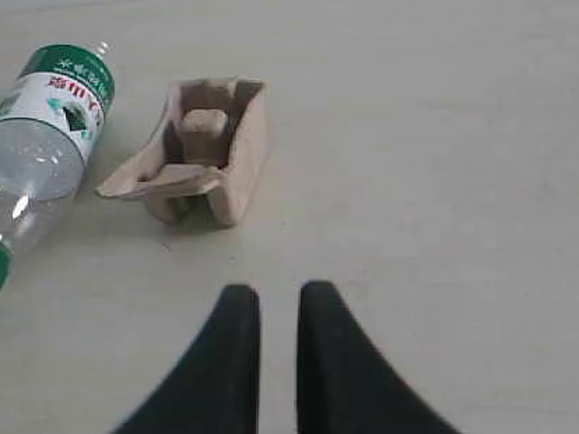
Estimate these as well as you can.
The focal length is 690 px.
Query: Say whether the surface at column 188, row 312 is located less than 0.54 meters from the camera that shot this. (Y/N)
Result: Y
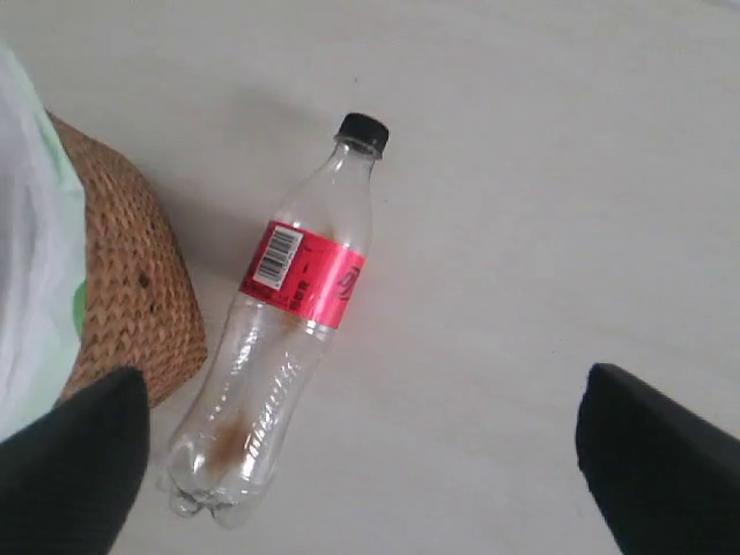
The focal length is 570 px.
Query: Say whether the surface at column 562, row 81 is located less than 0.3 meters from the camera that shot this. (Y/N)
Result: N
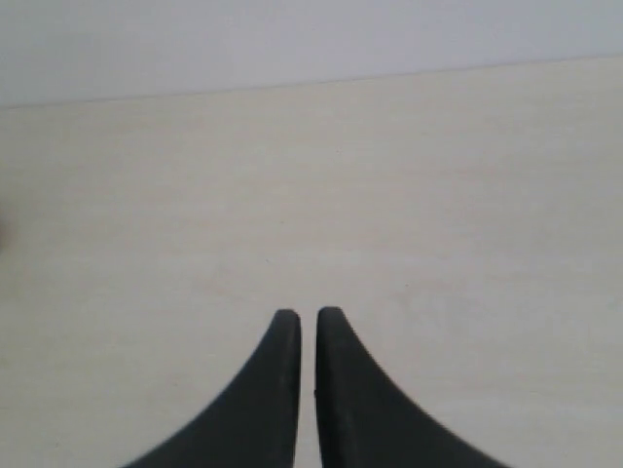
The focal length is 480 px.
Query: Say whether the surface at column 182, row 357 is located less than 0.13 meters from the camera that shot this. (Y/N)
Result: N
